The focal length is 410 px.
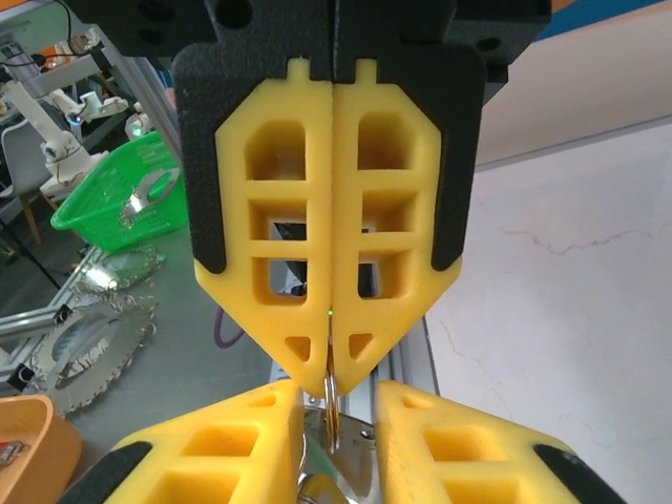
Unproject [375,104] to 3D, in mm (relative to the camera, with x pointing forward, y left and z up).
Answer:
(68, -7, 24)

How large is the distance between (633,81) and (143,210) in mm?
789

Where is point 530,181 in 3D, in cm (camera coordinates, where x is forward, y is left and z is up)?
(55.7, -26.7, 9.6)

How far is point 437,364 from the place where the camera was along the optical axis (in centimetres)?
39.1

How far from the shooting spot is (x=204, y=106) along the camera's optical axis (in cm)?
6.5

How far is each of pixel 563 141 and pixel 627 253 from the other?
0.343m

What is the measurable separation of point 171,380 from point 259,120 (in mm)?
485

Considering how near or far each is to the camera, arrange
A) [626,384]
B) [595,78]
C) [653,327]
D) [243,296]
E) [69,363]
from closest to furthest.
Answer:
[243,296], [626,384], [653,327], [69,363], [595,78]

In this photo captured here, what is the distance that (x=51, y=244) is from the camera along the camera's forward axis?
320.4cm

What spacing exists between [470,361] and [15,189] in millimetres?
3509

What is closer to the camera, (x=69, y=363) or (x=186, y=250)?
(x=69, y=363)

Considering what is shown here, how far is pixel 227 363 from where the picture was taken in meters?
0.478

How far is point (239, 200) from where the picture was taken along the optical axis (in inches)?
2.76

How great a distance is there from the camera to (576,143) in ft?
1.994

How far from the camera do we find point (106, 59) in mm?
694

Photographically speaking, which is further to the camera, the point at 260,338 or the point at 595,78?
the point at 595,78

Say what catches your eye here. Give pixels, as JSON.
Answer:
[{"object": "thin pale wire keyring", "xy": [331, 419]}]

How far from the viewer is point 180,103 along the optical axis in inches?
2.56
